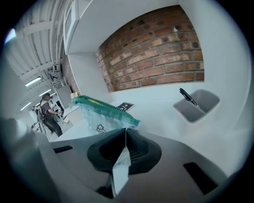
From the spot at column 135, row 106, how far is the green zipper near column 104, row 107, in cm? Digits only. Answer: 23.5
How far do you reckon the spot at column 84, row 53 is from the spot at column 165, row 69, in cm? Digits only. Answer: 62.9
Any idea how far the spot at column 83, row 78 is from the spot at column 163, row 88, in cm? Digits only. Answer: 54.8
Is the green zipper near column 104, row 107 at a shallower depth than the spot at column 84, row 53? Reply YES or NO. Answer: YES.
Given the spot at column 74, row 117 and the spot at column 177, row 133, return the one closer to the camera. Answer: spot at column 177, row 133
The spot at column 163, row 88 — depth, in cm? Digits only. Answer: 28.7
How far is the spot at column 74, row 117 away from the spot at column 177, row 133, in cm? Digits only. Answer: 141.8
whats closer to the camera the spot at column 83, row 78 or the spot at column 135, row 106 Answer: spot at column 135, row 106
